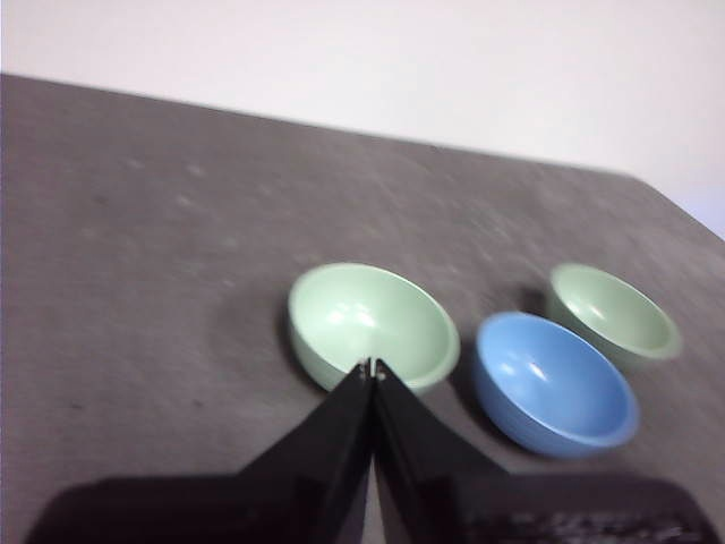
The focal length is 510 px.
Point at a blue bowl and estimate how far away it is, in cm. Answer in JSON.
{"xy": [547, 388], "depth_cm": 47.8}
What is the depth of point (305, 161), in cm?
71.6
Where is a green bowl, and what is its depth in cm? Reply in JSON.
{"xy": [354, 312], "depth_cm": 46.2}
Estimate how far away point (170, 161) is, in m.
0.603
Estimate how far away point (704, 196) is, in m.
1.262
